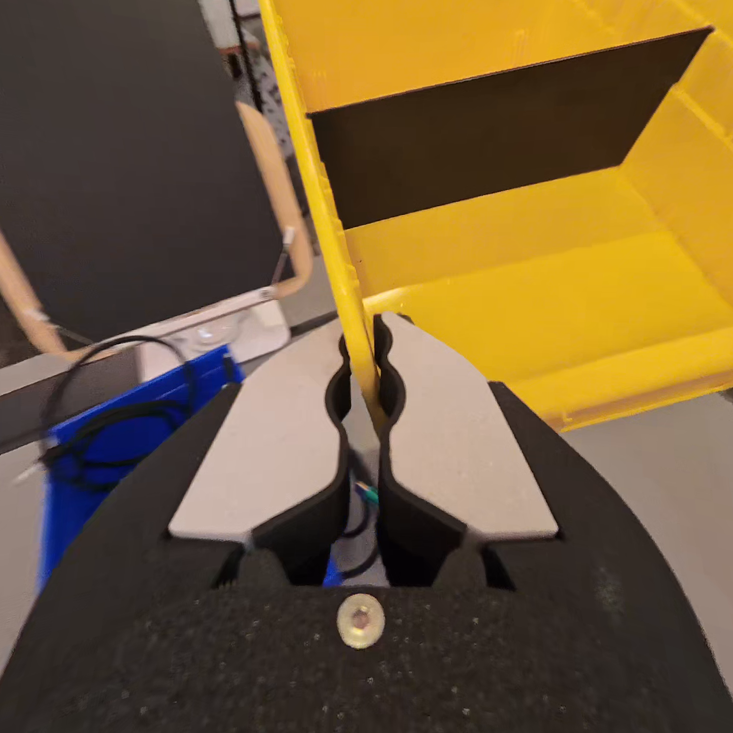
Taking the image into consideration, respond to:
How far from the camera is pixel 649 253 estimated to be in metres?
0.220

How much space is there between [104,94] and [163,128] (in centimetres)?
6.5

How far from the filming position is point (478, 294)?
0.711 feet

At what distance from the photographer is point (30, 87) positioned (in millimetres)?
397

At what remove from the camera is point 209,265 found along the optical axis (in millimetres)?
478

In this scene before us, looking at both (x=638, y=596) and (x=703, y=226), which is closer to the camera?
(x=638, y=596)

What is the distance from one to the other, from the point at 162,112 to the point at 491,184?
407 mm

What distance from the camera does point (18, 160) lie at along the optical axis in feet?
1.323

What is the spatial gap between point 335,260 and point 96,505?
1.543 ft

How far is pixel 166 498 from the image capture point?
0.069 meters

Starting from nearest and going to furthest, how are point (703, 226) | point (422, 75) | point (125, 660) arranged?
1. point (125, 660)
2. point (703, 226)
3. point (422, 75)

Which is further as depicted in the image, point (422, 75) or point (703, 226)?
point (422, 75)

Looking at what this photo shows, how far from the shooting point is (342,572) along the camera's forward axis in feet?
1.371

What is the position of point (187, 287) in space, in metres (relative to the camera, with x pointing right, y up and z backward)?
(-0.220, 0.099, -0.477)

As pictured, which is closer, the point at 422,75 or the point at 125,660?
the point at 125,660

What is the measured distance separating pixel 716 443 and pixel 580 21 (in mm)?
472

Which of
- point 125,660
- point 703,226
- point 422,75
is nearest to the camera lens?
point 125,660

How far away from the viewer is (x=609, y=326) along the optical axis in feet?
0.676

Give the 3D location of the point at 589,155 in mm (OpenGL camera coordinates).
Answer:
(135, 128, -230)

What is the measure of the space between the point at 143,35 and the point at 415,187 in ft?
1.415

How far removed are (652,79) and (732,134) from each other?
4.7cm

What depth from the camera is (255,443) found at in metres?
0.079

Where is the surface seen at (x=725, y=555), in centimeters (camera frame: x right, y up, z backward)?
(35.7, -18.6, -39.9)
